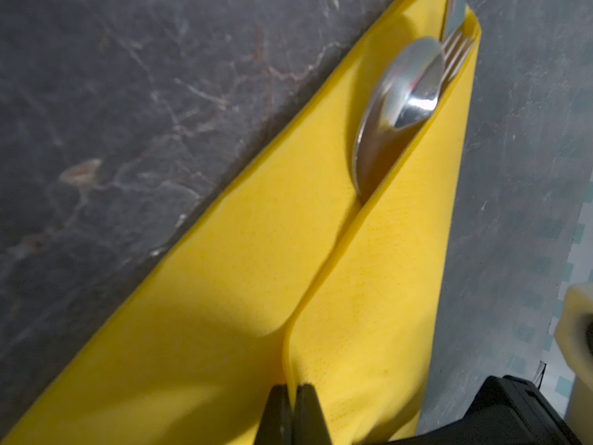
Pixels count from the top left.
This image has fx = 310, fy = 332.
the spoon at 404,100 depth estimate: 0.09 metres
